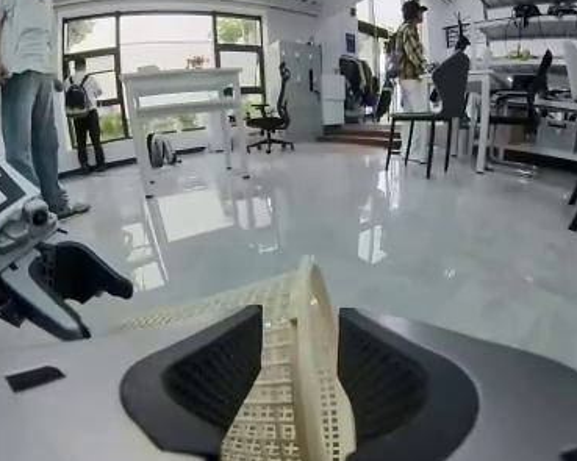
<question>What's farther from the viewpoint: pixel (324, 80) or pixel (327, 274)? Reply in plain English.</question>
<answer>The farther one is pixel (324, 80).</answer>
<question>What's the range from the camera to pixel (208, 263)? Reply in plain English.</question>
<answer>Close to 0.72 m.</answer>
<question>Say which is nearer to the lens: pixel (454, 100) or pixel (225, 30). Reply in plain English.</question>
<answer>Pixel (454, 100) is in front.</answer>
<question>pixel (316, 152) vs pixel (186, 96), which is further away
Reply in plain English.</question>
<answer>Pixel (186, 96) is further.</answer>
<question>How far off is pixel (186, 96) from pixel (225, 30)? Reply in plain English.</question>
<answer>About 1.48 m.</answer>
